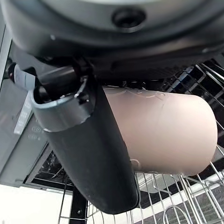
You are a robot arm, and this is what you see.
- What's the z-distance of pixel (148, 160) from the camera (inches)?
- Looks like 4.0 in.
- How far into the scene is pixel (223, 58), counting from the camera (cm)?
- The depth is 19.9 cm.
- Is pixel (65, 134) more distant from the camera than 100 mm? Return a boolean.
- False
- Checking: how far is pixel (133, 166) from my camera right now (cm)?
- Roughly 10.3 cm.
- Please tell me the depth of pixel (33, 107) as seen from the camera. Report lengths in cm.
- Somewhere near 6.4 cm.
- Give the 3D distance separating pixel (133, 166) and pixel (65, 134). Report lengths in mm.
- About 62 mm, straight-line.
